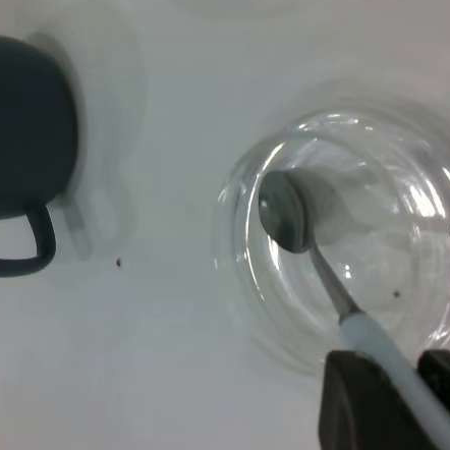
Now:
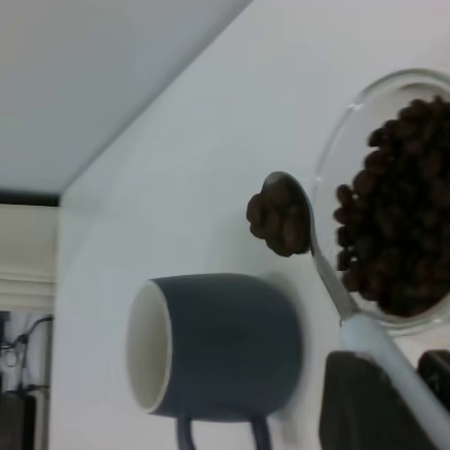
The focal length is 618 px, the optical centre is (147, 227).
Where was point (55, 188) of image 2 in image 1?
out of view
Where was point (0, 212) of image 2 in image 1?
out of view
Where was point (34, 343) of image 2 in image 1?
out of view
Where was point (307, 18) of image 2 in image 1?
out of view
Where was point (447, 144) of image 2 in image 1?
out of view
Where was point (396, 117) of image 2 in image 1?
out of view
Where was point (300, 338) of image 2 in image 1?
[70, 105]
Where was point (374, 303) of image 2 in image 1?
out of view
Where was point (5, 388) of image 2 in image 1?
out of view
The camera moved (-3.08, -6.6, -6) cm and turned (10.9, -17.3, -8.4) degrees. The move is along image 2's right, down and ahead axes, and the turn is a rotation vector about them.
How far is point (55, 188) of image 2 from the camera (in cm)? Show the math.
Same point in image 1: out of view, so can't triangulate
Estimated depth ≈ 94.7 cm
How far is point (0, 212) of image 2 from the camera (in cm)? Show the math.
Same point in image 1: out of view, so can't triangulate
Estimated depth ≈ 95.2 cm
